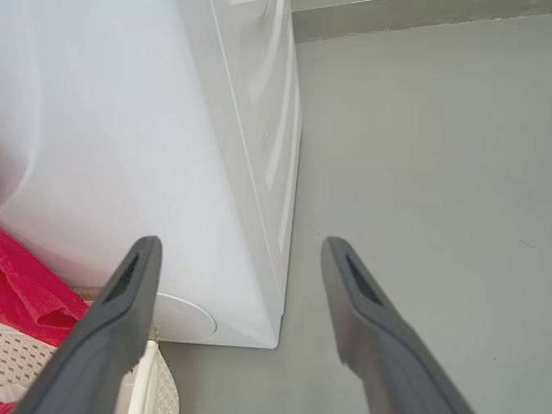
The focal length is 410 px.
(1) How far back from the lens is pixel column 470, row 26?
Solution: 91.0 centimeters.
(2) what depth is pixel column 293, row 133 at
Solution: 60.7 centimeters.
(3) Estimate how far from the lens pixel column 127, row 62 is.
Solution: 20.0 centimeters.
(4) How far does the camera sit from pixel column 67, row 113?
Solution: 22.6 centimeters.
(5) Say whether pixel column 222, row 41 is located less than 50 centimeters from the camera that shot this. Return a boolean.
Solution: True
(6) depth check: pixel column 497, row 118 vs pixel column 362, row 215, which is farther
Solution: Pixel column 497, row 118.
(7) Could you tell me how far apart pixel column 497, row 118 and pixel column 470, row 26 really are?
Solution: 34.2 centimeters.
